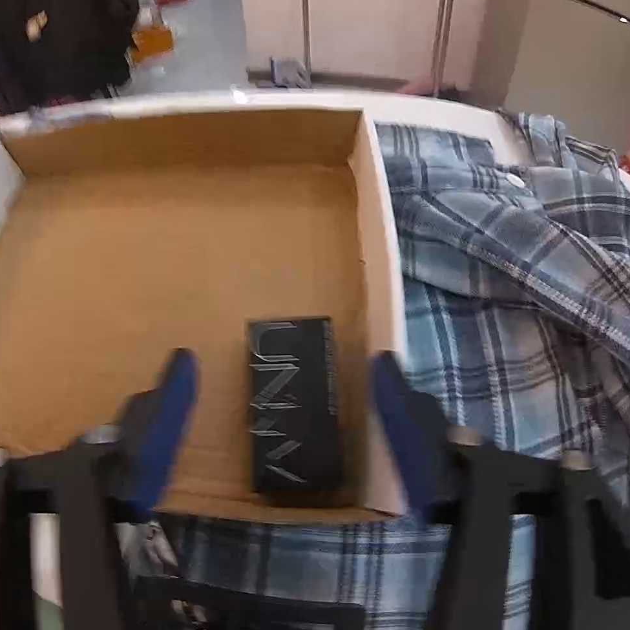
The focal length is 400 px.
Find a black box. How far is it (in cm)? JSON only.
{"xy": [293, 406], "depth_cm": 13.7}
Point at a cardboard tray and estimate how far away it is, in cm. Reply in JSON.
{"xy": [92, 248], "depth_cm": 20.5}
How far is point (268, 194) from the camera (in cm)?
21.5
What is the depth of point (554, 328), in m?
0.158
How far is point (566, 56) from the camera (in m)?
0.787
